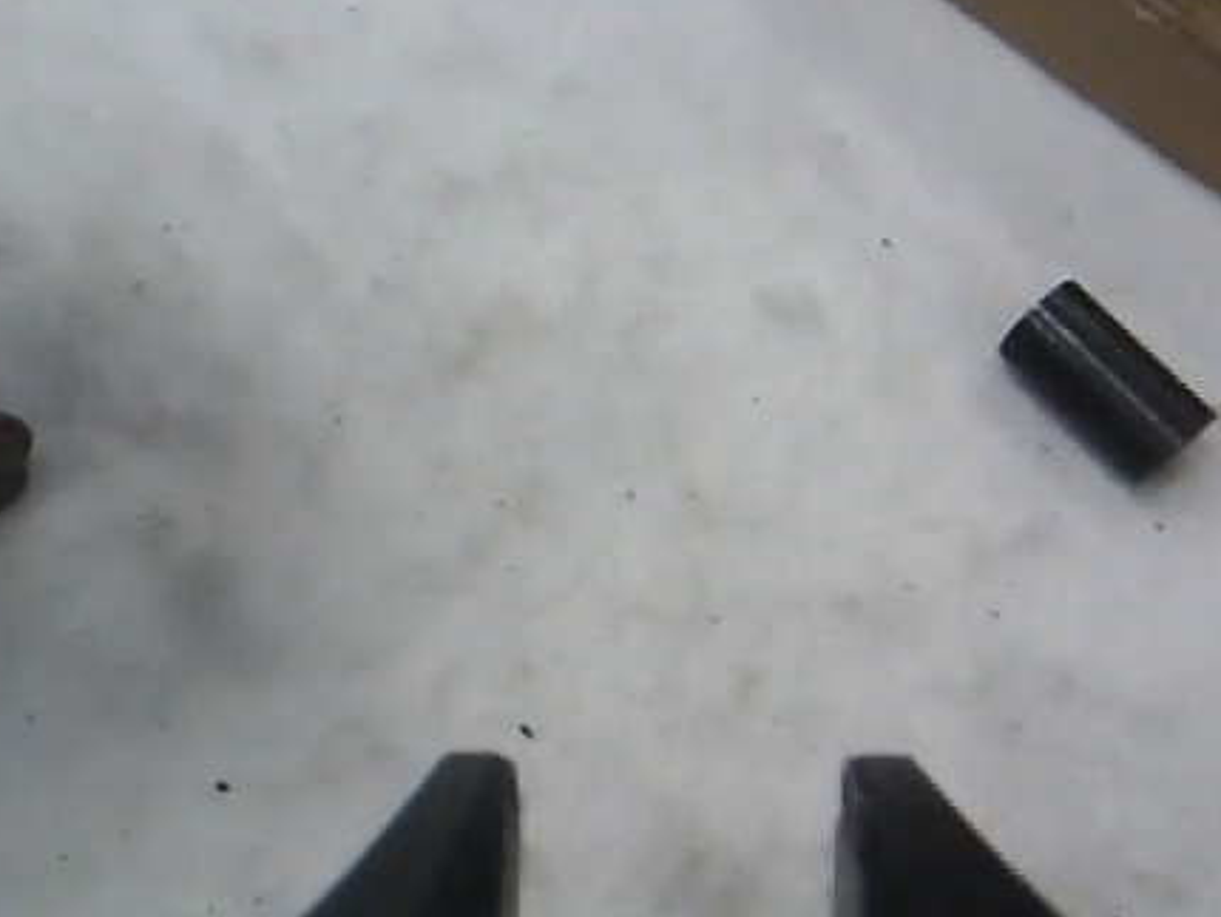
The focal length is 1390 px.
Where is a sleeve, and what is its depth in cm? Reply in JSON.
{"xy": [1108, 381], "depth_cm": 23.1}
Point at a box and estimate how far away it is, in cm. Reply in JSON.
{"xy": [1137, 66], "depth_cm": 24.4}
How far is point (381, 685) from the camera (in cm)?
23.0
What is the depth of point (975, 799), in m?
0.22
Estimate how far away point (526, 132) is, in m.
0.26
